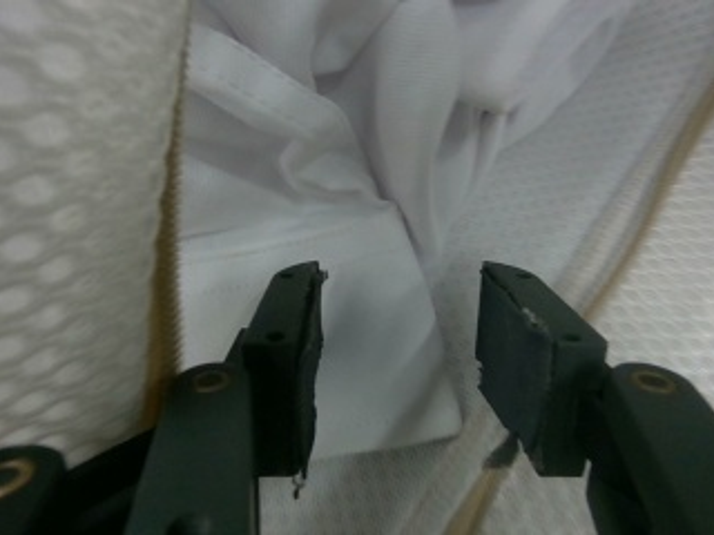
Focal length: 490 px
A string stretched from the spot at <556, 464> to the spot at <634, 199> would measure 79 millimetres.
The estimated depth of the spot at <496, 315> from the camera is 92 millimetres.
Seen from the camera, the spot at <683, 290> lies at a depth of 112 millimetres.
